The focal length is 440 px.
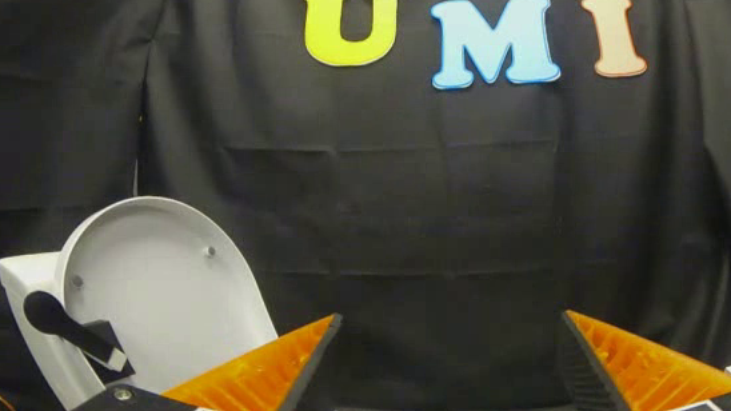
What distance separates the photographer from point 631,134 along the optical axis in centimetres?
104.4

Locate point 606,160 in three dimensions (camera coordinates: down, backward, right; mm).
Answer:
(-126, -1066, 656)

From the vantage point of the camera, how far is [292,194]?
1200mm

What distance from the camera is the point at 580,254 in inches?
43.22

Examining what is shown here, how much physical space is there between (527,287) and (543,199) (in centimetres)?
28.3

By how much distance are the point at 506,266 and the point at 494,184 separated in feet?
0.844

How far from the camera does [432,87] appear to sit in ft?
3.815

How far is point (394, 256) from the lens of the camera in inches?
46.22

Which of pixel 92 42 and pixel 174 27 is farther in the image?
pixel 174 27

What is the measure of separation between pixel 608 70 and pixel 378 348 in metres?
1.136

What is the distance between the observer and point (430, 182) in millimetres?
1158

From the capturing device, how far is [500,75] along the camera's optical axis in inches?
44.55

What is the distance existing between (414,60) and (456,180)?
413 millimetres

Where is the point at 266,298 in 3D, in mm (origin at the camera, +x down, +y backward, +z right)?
(309, -1222, -292)

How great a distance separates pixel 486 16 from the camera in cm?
114.8
